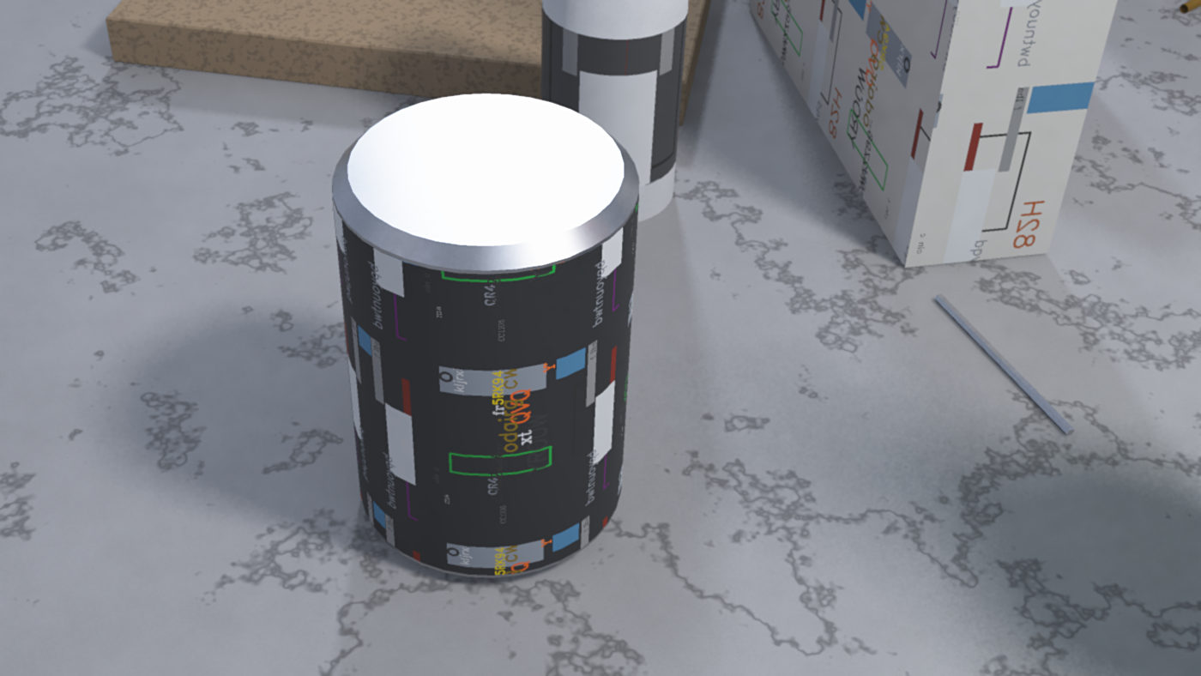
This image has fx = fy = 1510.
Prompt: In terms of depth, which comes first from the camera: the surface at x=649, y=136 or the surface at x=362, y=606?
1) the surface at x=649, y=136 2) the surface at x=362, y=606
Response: 2

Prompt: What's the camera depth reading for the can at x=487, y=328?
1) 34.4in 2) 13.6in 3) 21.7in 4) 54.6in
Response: 2

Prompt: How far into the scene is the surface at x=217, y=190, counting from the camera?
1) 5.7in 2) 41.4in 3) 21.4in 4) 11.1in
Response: 3

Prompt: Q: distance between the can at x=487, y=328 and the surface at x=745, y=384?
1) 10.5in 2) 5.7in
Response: 2

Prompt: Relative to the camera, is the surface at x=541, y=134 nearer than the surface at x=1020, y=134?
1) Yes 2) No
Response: 1

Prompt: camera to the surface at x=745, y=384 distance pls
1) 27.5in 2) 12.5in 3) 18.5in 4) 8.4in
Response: 3

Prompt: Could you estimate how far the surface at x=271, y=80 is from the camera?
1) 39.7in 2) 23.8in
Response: 2

